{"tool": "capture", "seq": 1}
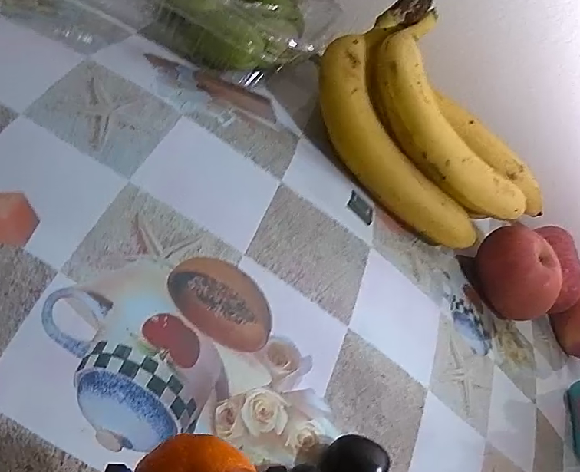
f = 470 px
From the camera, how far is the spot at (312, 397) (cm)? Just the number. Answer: 20.9
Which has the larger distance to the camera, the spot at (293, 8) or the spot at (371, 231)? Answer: spot at (293, 8)
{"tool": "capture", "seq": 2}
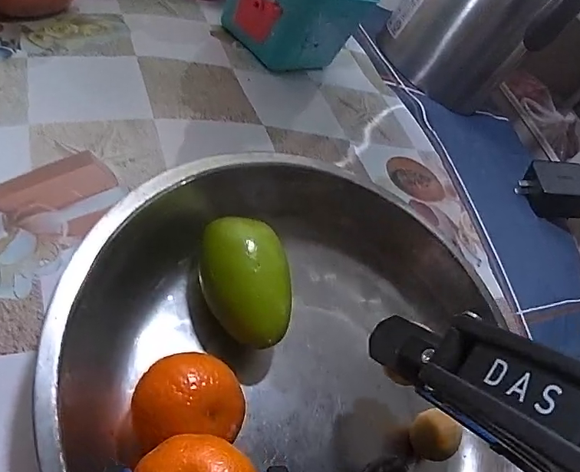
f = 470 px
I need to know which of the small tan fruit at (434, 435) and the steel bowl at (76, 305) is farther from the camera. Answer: small tan fruit
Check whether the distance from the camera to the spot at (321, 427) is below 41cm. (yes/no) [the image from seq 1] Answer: yes
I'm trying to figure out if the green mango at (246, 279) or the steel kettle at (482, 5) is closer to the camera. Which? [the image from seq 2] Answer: green mango
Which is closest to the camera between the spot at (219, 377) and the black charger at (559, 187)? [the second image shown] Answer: spot at (219, 377)
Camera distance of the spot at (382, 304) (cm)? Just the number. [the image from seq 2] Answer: 24.4
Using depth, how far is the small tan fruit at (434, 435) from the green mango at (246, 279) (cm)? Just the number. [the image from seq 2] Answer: 11.2
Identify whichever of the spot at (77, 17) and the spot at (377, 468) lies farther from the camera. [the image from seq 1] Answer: spot at (77, 17)
